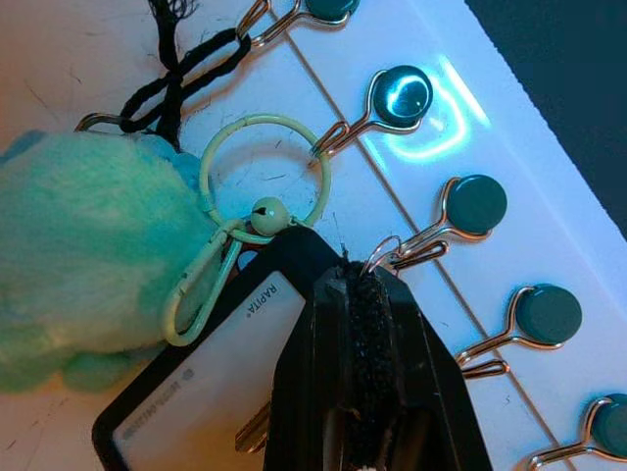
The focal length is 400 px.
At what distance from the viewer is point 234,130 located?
129 millimetres

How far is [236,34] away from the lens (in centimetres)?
13.2

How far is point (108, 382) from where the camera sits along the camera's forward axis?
4.74 inches

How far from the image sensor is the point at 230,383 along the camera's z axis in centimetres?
11.2

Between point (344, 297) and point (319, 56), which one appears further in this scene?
point (319, 56)

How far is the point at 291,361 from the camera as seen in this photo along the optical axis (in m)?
0.074

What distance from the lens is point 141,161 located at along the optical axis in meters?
0.108

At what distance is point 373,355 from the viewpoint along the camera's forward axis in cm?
7.5

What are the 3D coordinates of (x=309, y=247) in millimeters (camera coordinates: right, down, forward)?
(-1, 6, 117)

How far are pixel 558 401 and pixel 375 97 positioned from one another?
110mm

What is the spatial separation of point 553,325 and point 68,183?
14.1cm

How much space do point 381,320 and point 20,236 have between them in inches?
3.38

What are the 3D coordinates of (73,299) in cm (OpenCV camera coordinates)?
(-5.7, 1.8, 9.4)

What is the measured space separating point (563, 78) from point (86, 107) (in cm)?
16.4

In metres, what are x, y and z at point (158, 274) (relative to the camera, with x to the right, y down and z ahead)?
(-0.040, 0.012, 0.102)

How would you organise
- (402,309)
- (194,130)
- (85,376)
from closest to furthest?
(402,309) → (85,376) → (194,130)

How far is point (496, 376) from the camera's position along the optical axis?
0.122 meters

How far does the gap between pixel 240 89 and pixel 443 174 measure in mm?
75

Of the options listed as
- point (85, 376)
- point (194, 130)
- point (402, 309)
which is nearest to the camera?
point (402, 309)

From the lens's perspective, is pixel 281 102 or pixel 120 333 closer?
pixel 120 333

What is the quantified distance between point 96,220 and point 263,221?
0.144ft

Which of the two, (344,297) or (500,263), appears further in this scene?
(500,263)

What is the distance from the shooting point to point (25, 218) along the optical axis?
0.307 ft
